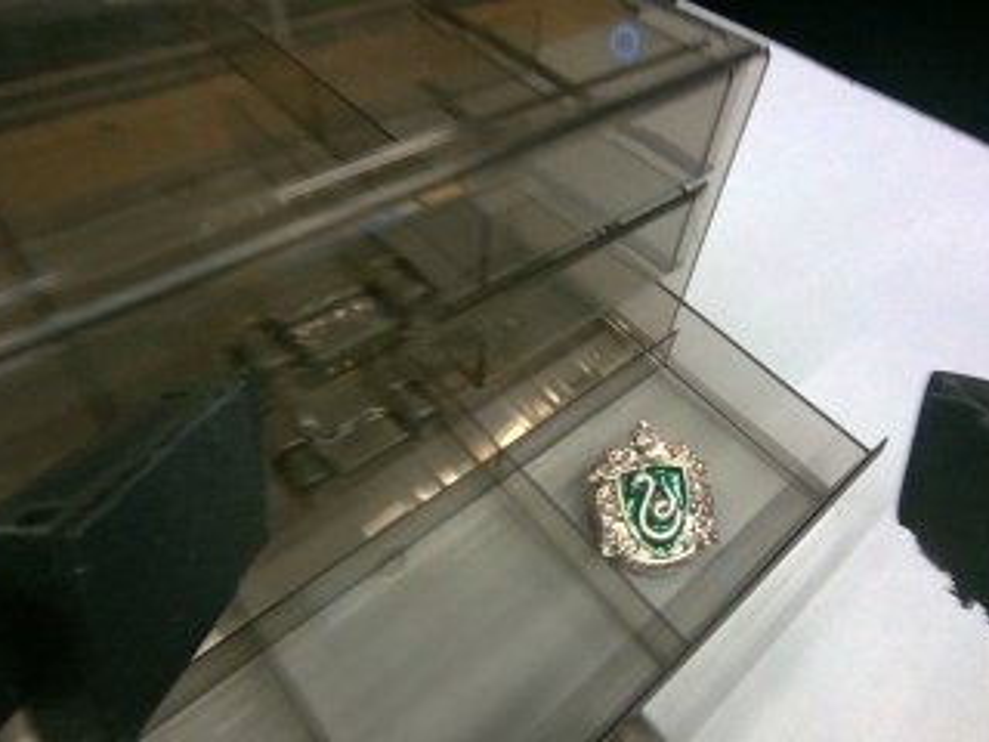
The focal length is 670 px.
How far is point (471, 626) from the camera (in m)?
0.164
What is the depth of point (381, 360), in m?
0.128
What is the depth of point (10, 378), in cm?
8.3
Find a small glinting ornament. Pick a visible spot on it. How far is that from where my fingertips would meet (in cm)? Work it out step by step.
Where the fingertips would meet: pixel (576, 416), depth ≈ 11.4 cm
Small glinting ornament: pixel (647, 477), depth ≈ 18.1 cm
Forward = object depth − fingertip depth = 18.1 − 11.4 = 6.7 cm
Right of the fingertips ≈ 2.5 cm
Down from the fingertips ≈ 2.1 cm
Total distance = √(forward² + right² + down²) = √(6.7² + 2.5² + 2.1²) = 7.5 cm
